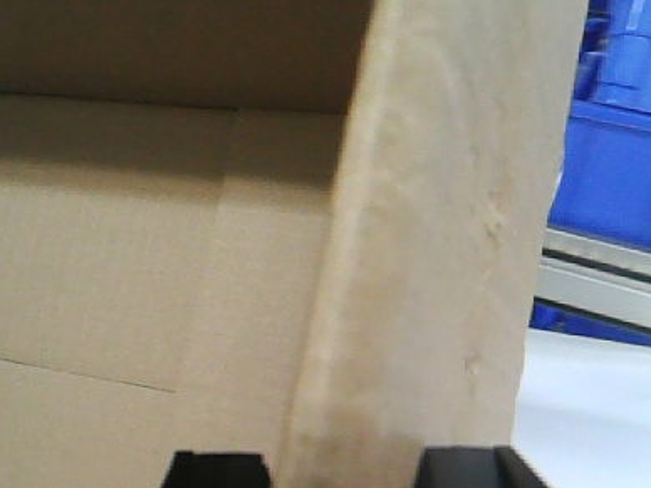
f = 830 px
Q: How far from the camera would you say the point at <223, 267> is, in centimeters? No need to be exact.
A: The depth is 36 centimeters.
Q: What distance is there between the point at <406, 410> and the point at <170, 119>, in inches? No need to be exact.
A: 12 inches or so.
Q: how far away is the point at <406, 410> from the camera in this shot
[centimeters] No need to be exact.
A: The point at <406, 410> sits about 10 centimeters away.
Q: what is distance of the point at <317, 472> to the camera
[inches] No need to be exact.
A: Around 3 inches.
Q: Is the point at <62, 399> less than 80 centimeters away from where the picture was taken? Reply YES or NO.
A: YES
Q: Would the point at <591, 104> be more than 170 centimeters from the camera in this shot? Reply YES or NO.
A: NO
